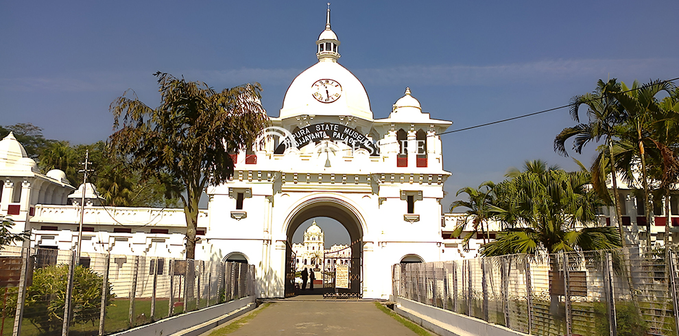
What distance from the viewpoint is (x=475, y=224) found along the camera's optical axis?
93.9 feet

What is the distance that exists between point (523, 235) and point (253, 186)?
15872mm

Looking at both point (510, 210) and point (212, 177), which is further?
point (212, 177)

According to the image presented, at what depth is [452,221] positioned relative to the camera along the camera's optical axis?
34.0m

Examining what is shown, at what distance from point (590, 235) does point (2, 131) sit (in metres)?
57.9

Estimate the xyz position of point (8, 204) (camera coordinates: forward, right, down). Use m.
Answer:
(34.94, -20.43, 2.27)

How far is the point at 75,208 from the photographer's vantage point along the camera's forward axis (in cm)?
3581

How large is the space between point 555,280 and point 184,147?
13.2m

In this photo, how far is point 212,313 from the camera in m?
17.9

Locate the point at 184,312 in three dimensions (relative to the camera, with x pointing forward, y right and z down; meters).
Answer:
(15.25, -4.17, 3.89)

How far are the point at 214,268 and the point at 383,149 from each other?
14.6 meters

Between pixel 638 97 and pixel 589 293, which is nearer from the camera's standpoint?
pixel 589 293

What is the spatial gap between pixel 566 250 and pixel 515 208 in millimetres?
2067

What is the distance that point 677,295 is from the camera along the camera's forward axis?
7.24 meters

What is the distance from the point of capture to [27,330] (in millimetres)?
8172

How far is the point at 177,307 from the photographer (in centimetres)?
1470

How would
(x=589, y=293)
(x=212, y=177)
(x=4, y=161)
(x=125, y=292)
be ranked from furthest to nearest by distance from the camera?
(x=4, y=161) → (x=212, y=177) → (x=125, y=292) → (x=589, y=293)

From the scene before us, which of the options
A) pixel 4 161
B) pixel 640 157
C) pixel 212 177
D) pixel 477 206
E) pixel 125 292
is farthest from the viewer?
pixel 4 161

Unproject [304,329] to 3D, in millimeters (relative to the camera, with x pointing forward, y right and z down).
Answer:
(16469, -1008, 4700)

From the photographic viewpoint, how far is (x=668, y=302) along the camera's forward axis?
744 centimetres

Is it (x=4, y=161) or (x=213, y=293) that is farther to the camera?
(x=4, y=161)

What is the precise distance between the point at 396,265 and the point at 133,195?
3278 cm

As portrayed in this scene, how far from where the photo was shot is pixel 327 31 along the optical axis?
3772 cm
